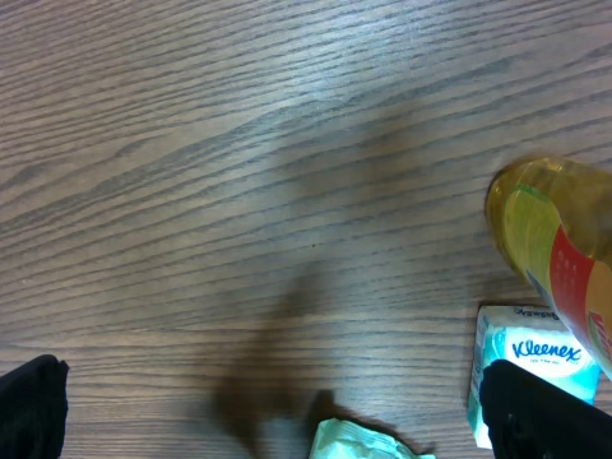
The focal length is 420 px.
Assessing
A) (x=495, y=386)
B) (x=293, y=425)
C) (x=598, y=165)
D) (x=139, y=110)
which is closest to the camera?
(x=495, y=386)

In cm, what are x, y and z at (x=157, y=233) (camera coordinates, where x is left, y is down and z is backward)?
(9.0, 0.3, -24.6)

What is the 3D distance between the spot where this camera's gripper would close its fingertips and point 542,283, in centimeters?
10.7

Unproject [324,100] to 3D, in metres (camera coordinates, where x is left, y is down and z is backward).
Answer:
(-0.009, -0.066, -0.210)

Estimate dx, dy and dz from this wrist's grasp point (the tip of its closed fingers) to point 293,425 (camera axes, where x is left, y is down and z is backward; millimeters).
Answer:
(3, 96, -180)

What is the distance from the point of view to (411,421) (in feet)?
0.853

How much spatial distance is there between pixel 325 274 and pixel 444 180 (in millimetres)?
82

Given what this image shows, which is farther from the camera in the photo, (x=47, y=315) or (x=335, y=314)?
(x=47, y=315)

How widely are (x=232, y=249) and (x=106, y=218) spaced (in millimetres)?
82

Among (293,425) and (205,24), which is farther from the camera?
(293,425)

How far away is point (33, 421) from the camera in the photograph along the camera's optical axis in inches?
3.14

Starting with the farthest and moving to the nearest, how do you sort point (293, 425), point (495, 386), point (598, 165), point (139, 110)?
1. point (293, 425)
2. point (139, 110)
3. point (598, 165)
4. point (495, 386)

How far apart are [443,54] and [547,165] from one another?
69mm

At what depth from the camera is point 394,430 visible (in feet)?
0.866

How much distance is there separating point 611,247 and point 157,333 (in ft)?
0.806

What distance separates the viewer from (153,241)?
0.248 meters

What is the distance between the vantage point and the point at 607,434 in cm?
6.4

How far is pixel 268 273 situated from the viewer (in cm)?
24.3

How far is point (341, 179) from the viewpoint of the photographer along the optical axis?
0.220m

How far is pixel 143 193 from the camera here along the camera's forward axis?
23.9 centimetres

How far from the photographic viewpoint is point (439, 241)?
223mm

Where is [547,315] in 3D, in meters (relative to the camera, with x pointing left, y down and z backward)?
(-0.121, 0.043, -0.213)

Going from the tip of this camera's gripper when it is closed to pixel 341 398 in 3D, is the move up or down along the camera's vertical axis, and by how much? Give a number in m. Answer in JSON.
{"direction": "down", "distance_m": 0.072}

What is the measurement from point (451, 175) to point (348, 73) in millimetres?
73

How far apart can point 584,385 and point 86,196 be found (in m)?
0.287

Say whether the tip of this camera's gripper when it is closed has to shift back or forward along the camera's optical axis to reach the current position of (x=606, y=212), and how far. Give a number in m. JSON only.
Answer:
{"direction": "forward", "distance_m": 0.031}

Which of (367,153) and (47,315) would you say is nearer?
(367,153)
